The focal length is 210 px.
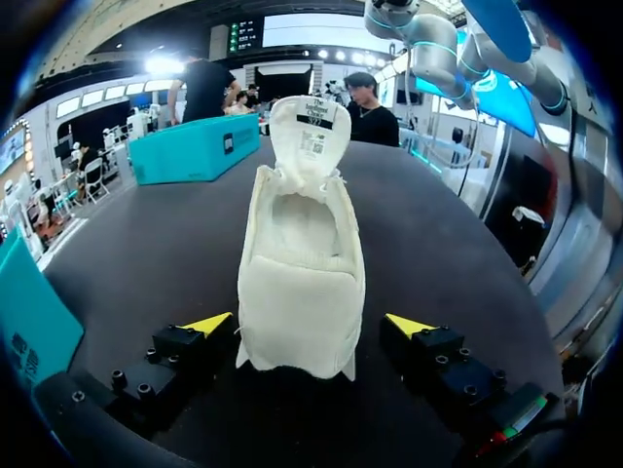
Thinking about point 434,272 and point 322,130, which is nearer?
point 322,130

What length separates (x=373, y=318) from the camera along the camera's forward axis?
0.591 feet

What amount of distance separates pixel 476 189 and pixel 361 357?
2022 millimetres

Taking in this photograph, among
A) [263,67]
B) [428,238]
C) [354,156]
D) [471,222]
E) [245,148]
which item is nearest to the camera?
[428,238]

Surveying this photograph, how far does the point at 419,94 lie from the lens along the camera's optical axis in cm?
349.8

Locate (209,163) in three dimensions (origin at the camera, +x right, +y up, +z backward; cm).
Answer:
(-22.9, 17.3, -41.0)

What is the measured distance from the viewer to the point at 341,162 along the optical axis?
583mm

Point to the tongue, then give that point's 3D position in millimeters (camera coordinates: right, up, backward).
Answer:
[310, 132], at (0, 95, -166)

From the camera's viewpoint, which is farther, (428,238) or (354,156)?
(354,156)

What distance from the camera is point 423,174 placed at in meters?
0.58

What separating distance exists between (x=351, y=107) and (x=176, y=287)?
1568 mm

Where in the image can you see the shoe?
(302, 263)

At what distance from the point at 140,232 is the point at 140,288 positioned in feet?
0.46

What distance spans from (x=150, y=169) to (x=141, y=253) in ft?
1.12

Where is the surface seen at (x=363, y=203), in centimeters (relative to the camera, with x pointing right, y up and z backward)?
(10.0, 6.5, -36.8)

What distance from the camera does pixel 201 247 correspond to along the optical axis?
24.9 centimetres

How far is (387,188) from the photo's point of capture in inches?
17.29

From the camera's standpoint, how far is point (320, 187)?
17.8 centimetres

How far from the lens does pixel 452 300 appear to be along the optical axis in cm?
19.2
